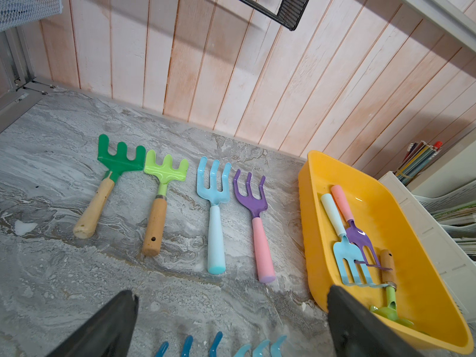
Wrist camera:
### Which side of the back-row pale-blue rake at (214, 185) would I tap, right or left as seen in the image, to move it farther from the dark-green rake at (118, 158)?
Left.

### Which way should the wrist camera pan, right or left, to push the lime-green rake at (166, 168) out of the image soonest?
Right.

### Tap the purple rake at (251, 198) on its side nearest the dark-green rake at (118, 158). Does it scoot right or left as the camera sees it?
Right.

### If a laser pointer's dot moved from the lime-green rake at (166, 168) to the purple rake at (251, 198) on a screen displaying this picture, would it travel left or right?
Right.

